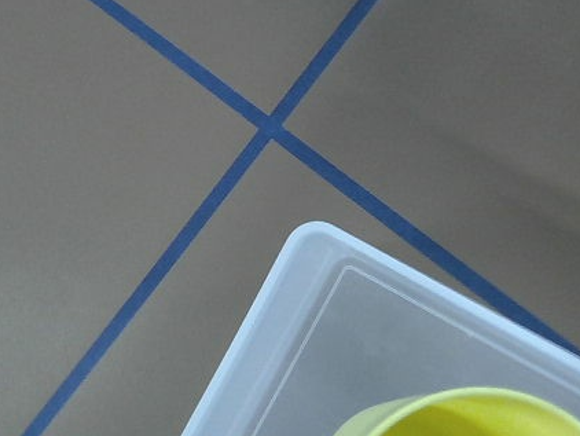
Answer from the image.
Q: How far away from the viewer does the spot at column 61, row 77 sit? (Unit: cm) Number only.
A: 42.2
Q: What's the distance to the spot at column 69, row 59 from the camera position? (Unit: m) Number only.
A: 0.422
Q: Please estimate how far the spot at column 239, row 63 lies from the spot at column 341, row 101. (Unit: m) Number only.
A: 0.069
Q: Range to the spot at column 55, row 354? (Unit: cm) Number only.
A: 40.4
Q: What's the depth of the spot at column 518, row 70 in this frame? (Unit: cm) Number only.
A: 36.4
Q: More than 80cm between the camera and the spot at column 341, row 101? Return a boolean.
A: false
